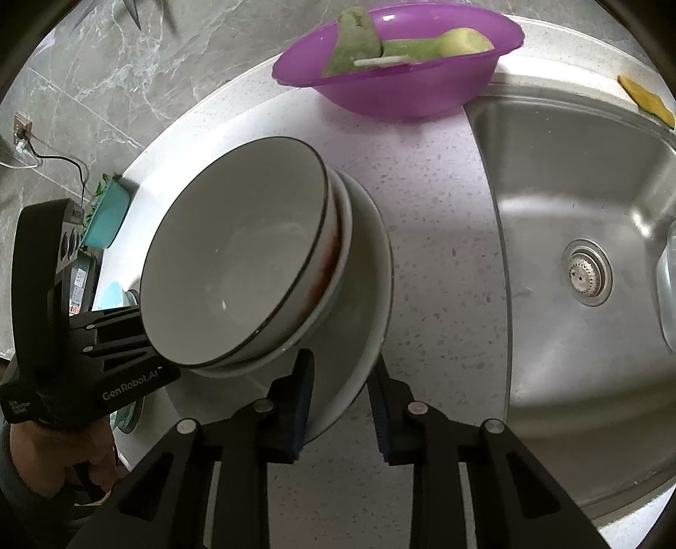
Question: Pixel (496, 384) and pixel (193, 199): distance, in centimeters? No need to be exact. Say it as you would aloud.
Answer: Twenty centimetres

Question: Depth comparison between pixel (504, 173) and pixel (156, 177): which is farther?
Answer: Pixel (156, 177)

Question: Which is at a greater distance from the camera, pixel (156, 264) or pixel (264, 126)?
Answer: Pixel (264, 126)

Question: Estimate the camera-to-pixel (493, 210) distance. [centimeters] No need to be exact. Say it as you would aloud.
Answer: Thirteen centimetres

